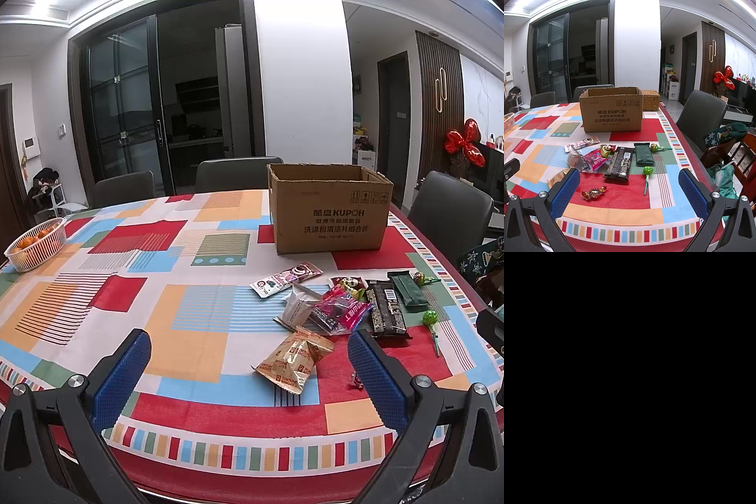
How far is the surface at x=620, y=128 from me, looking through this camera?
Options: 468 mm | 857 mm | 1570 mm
468 mm
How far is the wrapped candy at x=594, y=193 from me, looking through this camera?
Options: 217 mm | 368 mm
217 mm
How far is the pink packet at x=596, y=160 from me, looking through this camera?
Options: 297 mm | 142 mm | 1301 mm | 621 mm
297 mm
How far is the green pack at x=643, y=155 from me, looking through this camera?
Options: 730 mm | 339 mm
339 mm
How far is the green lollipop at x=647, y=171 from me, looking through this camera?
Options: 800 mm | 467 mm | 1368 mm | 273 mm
273 mm
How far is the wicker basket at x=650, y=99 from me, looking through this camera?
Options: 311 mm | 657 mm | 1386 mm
657 mm
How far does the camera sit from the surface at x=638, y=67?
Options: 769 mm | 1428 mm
1428 mm
